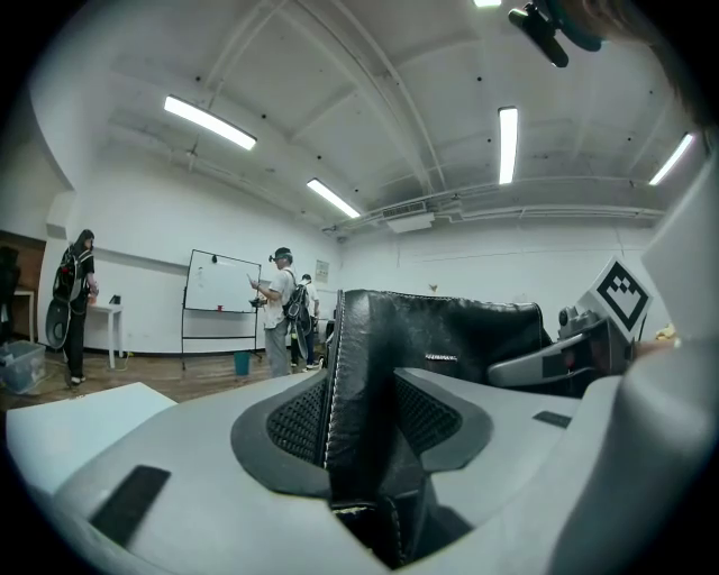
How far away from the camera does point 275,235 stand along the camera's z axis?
3.35 meters

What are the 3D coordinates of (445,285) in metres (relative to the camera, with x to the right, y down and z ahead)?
(1.801, -0.011, 3.400)

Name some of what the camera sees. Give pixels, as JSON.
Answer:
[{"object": "stitched leather wall", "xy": [449, 336]}]

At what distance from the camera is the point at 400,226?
360.9 centimetres

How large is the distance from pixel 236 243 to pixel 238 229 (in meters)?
0.27

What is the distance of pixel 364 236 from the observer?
4710 mm

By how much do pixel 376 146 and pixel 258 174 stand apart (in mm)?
2183

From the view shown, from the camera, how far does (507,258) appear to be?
274.1cm

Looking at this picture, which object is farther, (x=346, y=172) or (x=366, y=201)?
(x=366, y=201)

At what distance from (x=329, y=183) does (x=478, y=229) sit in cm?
322.9

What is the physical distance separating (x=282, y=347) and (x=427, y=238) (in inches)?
142.59

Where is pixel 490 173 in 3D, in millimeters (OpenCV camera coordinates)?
(2435, -2132, 2378)

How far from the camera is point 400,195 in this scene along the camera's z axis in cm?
343.4

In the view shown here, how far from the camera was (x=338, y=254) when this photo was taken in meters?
5.04

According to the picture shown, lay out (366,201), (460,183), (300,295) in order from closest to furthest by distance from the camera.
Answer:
(300,295) < (460,183) < (366,201)

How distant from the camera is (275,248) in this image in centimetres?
334.6

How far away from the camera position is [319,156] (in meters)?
2.44

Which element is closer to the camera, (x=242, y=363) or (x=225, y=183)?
(x=242, y=363)
